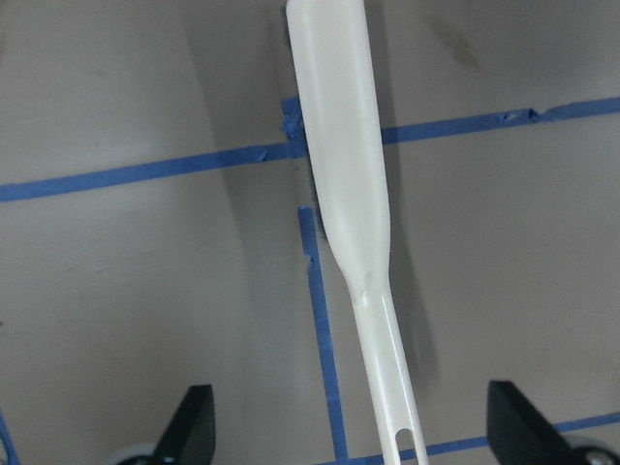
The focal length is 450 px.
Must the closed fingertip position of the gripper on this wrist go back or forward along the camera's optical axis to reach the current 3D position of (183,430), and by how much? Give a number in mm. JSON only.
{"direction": "back", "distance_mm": 44}

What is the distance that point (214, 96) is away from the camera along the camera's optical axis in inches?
10.67

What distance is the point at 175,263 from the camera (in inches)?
11.65

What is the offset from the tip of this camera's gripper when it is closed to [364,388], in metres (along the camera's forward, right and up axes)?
(0.171, 0.026, -0.057)

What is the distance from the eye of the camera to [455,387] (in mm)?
337

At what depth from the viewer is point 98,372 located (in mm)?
312

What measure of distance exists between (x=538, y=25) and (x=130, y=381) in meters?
0.355

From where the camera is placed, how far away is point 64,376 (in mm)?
311

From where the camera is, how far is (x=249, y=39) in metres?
0.264

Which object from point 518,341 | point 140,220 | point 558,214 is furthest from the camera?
point 518,341

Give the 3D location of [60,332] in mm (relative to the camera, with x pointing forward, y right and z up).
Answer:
(302, -170, -66)

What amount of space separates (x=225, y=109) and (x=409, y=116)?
0.115 metres

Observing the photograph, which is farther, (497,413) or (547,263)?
(547,263)

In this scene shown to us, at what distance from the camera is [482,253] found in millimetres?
311

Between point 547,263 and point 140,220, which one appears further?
point 547,263

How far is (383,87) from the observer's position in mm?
277

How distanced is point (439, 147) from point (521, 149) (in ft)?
0.183

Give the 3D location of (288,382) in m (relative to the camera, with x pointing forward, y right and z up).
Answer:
(0.325, -0.018, -0.107)

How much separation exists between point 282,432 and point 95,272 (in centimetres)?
17.6

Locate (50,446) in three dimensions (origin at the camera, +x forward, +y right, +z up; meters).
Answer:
(0.324, -0.190, -0.154)

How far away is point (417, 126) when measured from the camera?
0.935 ft

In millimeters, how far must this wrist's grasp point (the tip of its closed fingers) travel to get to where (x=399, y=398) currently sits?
119

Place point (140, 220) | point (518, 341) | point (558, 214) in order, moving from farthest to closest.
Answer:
point (518, 341)
point (558, 214)
point (140, 220)

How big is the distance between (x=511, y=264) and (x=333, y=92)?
182mm

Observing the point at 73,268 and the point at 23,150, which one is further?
the point at 73,268

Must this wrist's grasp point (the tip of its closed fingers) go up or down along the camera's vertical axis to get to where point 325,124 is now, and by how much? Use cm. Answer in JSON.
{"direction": "up", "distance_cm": 11.4}
